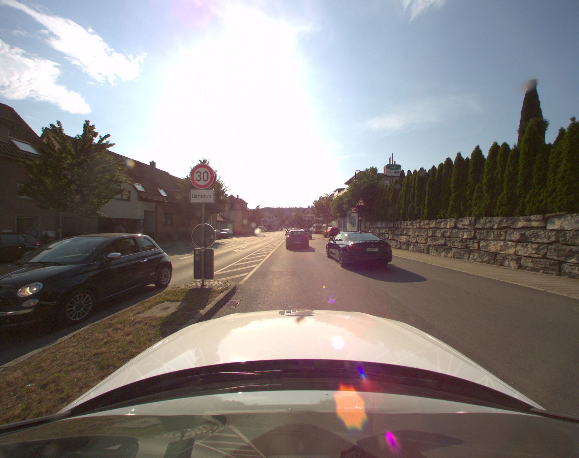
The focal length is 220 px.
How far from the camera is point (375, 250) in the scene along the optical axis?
7.45m

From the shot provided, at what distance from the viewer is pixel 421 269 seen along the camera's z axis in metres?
7.64

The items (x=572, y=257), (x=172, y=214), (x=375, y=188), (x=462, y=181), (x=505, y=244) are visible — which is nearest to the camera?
(x=572, y=257)

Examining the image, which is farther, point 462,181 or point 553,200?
point 462,181

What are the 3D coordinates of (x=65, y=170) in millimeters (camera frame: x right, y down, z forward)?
(-14432, -3538, 13680)

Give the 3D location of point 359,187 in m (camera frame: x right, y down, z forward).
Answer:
(6.45, -3.90, 21.12)

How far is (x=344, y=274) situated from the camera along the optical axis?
725cm

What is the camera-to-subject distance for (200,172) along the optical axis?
5.28 metres

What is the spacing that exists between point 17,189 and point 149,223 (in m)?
12.0

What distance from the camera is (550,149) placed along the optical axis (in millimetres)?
7343

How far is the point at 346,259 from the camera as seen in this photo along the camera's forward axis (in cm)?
796

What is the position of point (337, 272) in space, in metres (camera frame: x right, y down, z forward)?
(1.51, 1.52, 7.52)

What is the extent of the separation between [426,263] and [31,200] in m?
24.0

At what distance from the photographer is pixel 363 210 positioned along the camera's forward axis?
2222 centimetres

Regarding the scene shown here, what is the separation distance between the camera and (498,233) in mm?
8401

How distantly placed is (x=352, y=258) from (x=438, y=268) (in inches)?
127

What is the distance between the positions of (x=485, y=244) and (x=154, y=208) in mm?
29578

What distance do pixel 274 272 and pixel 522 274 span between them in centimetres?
762

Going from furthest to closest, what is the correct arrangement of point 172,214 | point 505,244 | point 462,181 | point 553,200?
point 172,214
point 462,181
point 505,244
point 553,200

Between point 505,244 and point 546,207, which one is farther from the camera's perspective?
point 505,244

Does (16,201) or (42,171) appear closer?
(42,171)

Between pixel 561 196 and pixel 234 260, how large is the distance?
12.6 meters

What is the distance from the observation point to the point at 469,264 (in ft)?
27.3
